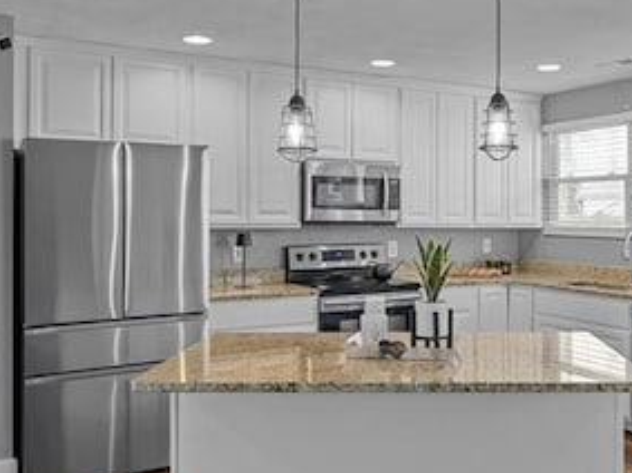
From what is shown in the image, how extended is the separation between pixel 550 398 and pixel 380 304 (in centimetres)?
69

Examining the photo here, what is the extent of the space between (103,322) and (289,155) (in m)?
1.69

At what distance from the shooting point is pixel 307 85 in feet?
17.5

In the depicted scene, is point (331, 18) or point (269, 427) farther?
point (331, 18)

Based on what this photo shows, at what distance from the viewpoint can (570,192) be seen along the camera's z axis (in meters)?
6.00

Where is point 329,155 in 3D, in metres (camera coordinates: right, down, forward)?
(0.11, -0.57, 5.42)

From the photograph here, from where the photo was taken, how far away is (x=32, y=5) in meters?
3.95

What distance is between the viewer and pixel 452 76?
18.1 ft

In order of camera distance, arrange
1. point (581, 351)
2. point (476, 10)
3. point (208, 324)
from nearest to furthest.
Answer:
point (581, 351) → point (476, 10) → point (208, 324)

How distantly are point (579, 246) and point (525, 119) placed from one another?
1.14 m

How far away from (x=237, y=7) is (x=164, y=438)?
2351mm

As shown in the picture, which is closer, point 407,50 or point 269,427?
point 269,427

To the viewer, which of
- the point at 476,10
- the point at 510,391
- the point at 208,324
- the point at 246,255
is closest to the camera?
the point at 510,391

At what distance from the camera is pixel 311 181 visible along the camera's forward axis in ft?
17.4

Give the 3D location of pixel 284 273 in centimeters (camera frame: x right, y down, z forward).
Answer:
(-21, 26, 562)

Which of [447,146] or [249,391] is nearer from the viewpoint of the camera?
[249,391]

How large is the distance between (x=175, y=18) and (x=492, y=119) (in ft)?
6.45

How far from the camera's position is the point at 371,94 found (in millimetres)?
5540

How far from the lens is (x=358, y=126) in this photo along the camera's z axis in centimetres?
549

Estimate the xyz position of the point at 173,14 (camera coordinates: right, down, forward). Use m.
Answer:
(-0.71, -1.14, 4.04)

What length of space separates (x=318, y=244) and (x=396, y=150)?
90 centimetres

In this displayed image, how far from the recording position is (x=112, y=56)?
4.75m

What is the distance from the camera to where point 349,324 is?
5.05 m
